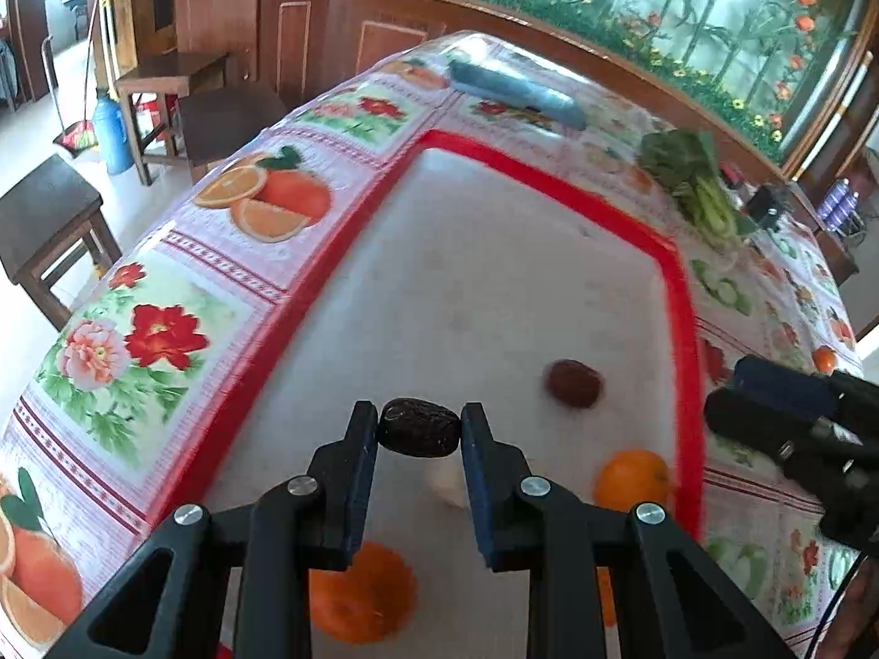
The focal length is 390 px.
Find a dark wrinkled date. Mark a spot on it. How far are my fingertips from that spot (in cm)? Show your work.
Where the fingertips would meet: at (417, 413), depth ≈ 13.1 cm
Dark wrinkled date: at (414, 427), depth ≈ 11.1 cm
Ahead = object depth - fingertip depth = 11.1 - 13.1 = -2.0 cm
Right of the fingertips ≈ -0.1 cm
Down from the fingertips ≈ -0.1 cm
Straight-line distance = sqrt(ahead^2 + right^2 + down^2) = sqrt((-2.0)^2 + (-0.1)^2 + (-0.1)^2) = 2.0 cm
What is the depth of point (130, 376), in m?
0.131
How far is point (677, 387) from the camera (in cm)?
18.4
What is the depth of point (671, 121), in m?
0.957
